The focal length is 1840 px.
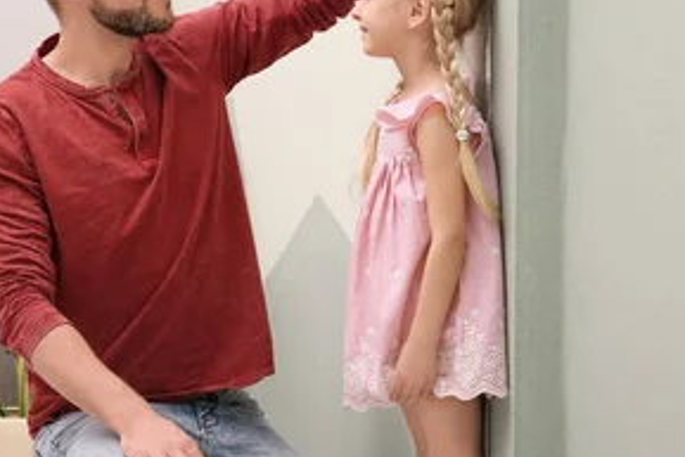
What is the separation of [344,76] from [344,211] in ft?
0.68

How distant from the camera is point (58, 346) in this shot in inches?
91.2

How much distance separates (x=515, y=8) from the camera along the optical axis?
218cm

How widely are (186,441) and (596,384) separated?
1.72 feet

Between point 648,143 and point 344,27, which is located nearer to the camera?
point 648,143

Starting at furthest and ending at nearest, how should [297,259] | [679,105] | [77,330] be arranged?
[297,259] → [77,330] → [679,105]

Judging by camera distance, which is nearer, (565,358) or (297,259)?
(565,358)

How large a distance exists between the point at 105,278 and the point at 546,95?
0.67 m

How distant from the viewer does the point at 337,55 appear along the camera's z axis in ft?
9.42

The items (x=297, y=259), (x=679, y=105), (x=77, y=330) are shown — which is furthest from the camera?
(x=297, y=259)

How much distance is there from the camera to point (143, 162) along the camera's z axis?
2486 millimetres

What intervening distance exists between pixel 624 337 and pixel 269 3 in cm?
80

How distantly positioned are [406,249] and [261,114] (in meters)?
1.14

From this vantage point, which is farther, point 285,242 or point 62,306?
point 285,242

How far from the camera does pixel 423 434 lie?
2.30 metres

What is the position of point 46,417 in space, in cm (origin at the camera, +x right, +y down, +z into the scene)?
(-42, 27, 256)

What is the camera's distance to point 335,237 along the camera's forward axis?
2.90 m

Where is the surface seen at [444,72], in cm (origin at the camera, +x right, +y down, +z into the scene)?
(12, -19, 225)

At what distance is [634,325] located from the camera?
202cm

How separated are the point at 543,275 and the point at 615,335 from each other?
150 mm

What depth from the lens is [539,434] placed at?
7.20 ft

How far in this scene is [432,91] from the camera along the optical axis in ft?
7.35

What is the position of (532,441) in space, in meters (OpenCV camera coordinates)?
(0.22, 0.25, 2.20)
